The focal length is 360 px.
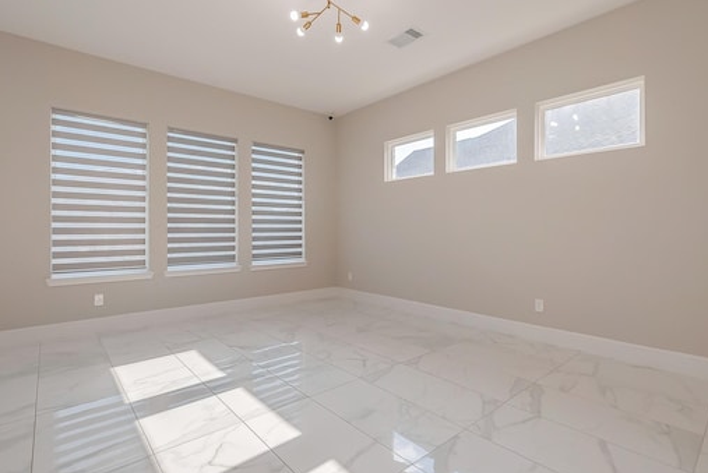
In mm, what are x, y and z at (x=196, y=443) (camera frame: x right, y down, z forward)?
(-847, 1115, 2006)

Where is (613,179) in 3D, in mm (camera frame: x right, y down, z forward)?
(2324, -514, 3089)

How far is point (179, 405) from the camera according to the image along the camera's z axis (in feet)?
7.98

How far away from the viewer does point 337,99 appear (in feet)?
17.5

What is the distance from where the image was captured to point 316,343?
12.0ft

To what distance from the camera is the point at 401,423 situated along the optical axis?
2.15 m

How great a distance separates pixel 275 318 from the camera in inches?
183

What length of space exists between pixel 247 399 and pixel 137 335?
86.1 inches

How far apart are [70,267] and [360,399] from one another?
3.55m

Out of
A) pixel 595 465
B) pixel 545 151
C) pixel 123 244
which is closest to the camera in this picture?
pixel 595 465

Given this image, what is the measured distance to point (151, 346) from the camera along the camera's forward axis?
11.8ft

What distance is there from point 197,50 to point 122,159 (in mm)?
1553

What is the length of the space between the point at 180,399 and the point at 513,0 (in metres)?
4.04

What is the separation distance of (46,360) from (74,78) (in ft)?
9.39

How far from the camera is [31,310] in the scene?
3.77 m

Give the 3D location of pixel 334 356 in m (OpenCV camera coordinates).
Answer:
(-0.17, 1.09, 3.30)

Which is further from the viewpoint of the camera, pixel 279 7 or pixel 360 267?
pixel 360 267

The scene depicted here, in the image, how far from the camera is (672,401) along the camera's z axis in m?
2.36

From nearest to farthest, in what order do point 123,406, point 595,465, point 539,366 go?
point 595,465 < point 123,406 < point 539,366

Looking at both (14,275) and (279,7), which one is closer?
(279,7)

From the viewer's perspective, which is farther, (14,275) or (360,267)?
(360,267)

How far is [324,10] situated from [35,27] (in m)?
2.82

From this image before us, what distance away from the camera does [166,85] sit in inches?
177
